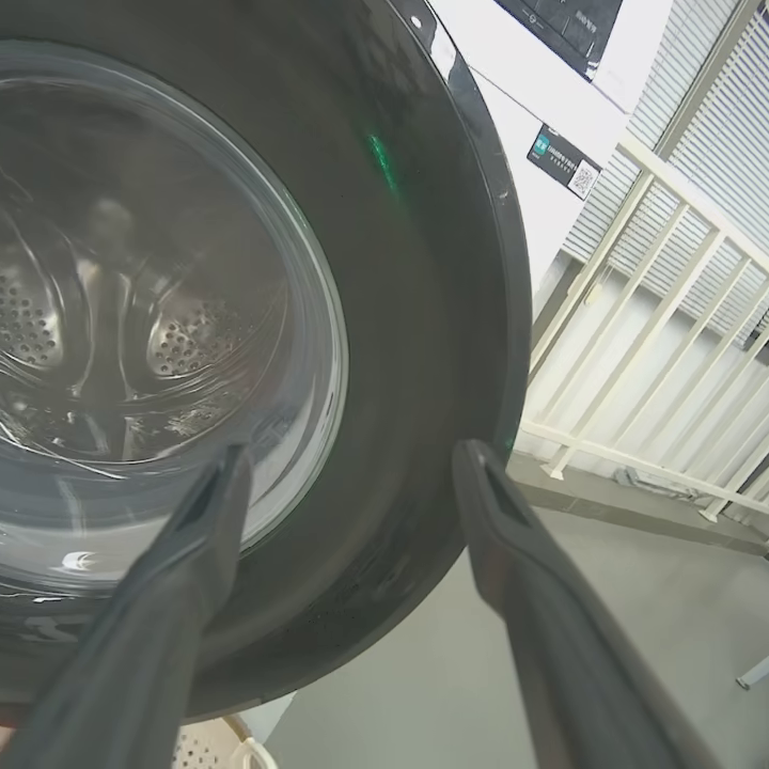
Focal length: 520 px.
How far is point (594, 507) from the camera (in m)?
1.772
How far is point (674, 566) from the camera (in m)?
1.718
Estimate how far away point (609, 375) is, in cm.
172.7
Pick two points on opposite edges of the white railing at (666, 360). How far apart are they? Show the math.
Actual size ≈ 83.2 cm
Edge pixels: (588, 454), (760, 249)
Size in pixels = √((760 - 588)² + (454 - 249)²) = 268 px
